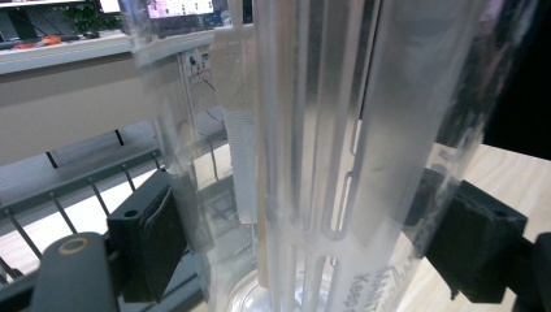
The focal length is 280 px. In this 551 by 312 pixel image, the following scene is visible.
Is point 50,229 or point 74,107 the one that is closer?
point 50,229

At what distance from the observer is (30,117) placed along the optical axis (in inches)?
47.72

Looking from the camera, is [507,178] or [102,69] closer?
[507,178]

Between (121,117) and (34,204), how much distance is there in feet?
4.696

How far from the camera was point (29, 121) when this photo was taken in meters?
1.214

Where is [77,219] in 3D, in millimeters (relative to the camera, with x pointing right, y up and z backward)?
(-245, -77, -345)

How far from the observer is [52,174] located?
1746 millimetres

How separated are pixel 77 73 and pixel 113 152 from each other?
2.541 feet

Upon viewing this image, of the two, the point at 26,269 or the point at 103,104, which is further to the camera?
the point at 103,104

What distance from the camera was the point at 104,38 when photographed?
1.339 meters

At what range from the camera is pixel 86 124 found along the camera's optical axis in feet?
4.502

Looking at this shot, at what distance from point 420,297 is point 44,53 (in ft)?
5.000

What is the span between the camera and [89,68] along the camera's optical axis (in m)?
1.301

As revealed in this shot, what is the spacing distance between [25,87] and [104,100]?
296 millimetres

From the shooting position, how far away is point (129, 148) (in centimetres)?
196.2

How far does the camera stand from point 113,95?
4.627 feet

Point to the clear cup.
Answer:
[338,161]

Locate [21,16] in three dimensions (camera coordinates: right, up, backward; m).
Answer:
(-1.438, 0.792, -1.589)
